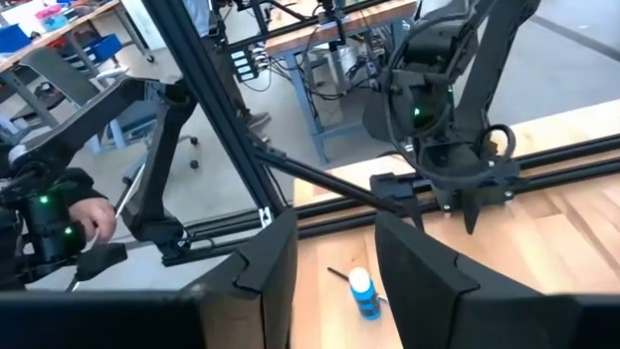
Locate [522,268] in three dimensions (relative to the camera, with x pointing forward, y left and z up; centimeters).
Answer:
(48.7, -32.3, -14.2)

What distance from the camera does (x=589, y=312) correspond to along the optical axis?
1.36 inches

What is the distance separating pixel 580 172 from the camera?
56.1 centimetres

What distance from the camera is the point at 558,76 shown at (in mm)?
2120

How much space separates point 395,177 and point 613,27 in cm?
287.7

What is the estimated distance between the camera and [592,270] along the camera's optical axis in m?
0.457

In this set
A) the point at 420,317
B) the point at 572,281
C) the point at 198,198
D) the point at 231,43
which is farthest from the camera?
the point at 198,198

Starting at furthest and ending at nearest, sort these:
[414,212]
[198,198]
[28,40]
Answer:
1. [28,40]
2. [198,198]
3. [414,212]

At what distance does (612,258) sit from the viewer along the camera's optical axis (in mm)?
460

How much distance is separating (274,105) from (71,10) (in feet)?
12.577

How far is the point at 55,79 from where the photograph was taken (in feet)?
6.700

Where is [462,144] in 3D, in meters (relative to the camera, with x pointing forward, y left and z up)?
(0.393, -0.187, 0.037)

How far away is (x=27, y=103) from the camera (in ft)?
10.426

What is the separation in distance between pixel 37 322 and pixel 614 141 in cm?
80.1

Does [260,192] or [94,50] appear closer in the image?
[260,192]

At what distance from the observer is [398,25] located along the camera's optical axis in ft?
5.335

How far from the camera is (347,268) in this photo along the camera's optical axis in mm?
575

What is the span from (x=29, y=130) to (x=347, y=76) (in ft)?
10.765

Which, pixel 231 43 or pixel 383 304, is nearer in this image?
pixel 383 304

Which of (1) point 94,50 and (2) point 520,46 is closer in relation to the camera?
(2) point 520,46

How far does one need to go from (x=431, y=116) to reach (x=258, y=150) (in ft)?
0.883

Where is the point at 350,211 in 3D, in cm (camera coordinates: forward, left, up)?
(65.6, -8.3, -7.5)

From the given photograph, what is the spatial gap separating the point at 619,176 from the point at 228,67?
1.742 meters
